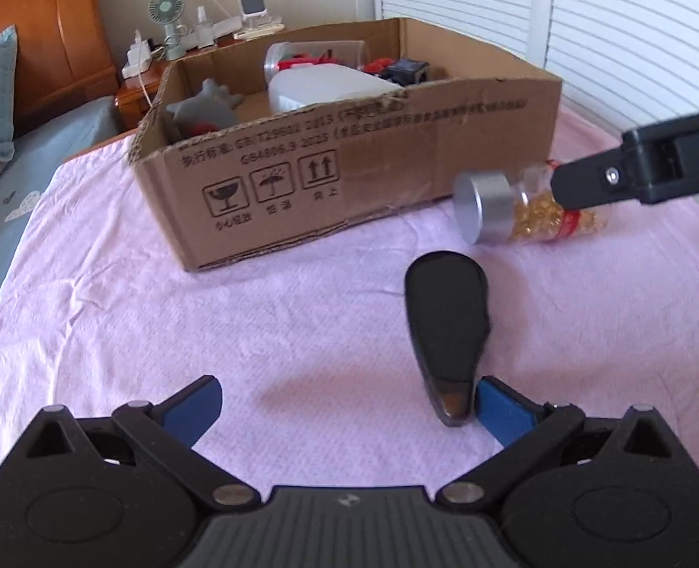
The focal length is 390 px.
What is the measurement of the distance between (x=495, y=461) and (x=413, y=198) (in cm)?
17.9

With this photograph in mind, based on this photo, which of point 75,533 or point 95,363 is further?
point 95,363

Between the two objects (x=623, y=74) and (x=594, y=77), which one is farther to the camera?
(x=594, y=77)

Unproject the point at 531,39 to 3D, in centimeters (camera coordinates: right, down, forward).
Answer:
(31.8, -42.8, 52.9)

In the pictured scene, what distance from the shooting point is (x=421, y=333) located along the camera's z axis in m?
0.161

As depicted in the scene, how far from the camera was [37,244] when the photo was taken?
25.1 cm

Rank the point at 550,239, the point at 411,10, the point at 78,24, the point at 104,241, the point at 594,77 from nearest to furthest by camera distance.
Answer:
the point at 550,239 → the point at 104,241 → the point at 594,77 → the point at 78,24 → the point at 411,10

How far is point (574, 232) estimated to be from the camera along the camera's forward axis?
0.192 meters

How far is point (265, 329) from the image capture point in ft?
0.598

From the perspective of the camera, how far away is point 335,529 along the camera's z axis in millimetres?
51

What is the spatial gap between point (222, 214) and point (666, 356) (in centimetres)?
24.0

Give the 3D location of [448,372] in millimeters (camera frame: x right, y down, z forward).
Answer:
(39, 34, 147)

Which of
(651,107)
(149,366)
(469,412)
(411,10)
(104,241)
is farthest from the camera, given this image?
(411,10)

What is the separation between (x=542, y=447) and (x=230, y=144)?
0.538ft

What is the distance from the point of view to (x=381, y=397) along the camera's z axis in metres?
0.155

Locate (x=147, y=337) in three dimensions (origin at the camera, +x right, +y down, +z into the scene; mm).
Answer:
(-106, 28, 184)

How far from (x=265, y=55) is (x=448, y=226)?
0.274 m

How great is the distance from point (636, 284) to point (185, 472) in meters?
0.231

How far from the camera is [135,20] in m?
0.841

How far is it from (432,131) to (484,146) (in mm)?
40

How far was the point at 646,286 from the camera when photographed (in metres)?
0.178

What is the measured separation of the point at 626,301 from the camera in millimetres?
174

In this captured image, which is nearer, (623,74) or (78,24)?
(623,74)
